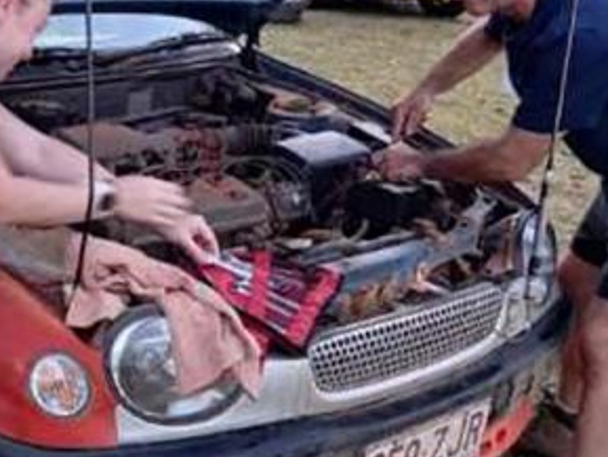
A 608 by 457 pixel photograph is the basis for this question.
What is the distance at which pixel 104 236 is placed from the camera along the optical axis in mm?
2367

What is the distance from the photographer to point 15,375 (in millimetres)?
2034

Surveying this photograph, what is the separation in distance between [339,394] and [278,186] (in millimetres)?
673

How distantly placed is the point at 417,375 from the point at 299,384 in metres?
0.33

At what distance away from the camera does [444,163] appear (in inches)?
116

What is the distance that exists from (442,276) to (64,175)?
92 cm

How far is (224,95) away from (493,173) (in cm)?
88

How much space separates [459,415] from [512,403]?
8.9 inches

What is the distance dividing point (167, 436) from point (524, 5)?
1.31 m

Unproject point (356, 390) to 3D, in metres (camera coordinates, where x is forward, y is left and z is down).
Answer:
(2.36, -0.10, 0.31)

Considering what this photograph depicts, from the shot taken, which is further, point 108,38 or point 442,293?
point 108,38

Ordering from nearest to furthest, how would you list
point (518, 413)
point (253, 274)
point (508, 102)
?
1. point (253, 274)
2. point (518, 413)
3. point (508, 102)

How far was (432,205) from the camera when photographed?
295 centimetres

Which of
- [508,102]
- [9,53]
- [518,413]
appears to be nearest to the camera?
[9,53]

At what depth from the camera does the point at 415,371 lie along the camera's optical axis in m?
2.49

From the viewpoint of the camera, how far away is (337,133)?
10.5ft

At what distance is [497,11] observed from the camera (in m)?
2.85

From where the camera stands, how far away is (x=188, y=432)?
2130 mm

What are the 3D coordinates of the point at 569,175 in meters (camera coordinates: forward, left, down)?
(6.40, -1.32, -0.27)

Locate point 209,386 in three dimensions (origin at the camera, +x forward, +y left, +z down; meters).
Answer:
(2.13, 0.17, 0.28)

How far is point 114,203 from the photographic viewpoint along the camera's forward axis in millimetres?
1987

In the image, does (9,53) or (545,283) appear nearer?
(9,53)

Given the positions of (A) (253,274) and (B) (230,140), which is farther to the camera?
(B) (230,140)
